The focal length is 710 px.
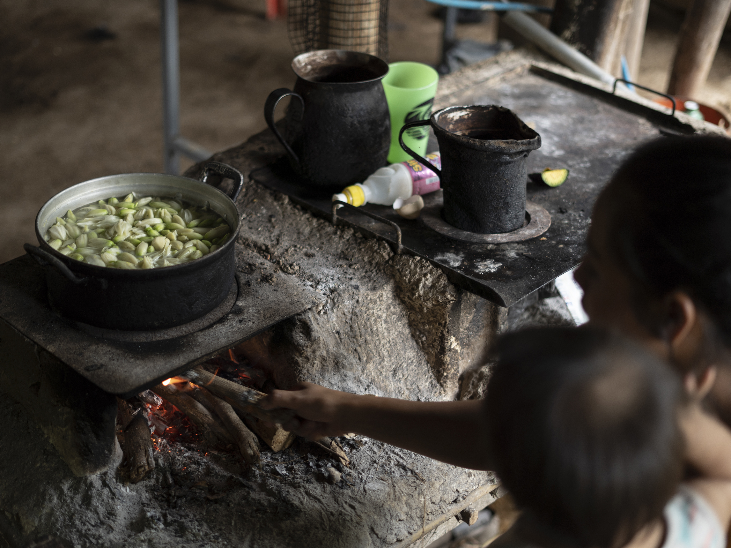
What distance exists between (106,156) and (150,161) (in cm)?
29

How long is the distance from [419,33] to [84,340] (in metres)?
5.67

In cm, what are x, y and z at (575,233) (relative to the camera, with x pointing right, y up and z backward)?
(59, 11, -199)

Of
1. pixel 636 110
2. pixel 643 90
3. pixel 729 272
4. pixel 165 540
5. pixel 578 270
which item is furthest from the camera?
pixel 643 90

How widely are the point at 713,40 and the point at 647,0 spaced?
0.41 meters

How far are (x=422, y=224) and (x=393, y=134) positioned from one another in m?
0.41

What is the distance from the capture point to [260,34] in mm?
6470

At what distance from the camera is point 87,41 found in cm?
607

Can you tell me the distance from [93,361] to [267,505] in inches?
20.4

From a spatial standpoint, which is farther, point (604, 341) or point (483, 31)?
point (483, 31)

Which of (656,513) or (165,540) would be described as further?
(165,540)

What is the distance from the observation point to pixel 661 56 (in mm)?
5022

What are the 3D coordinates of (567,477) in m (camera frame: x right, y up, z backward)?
(0.23, -0.23, -0.81)

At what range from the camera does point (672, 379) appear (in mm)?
850

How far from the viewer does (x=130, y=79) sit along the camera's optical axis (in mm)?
5557

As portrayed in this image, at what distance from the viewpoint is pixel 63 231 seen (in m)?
1.60

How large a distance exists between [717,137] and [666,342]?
34 cm

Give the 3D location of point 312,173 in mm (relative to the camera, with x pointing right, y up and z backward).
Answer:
(-159, 305, -2130)

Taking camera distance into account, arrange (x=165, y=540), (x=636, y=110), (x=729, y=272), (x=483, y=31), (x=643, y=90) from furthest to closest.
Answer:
(x=483, y=31) > (x=643, y=90) > (x=636, y=110) > (x=165, y=540) > (x=729, y=272)

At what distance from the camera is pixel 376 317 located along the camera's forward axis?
6.19 feet

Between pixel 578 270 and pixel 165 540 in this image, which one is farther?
pixel 165 540

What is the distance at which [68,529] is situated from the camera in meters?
1.53

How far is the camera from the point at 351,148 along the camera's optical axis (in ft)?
6.80
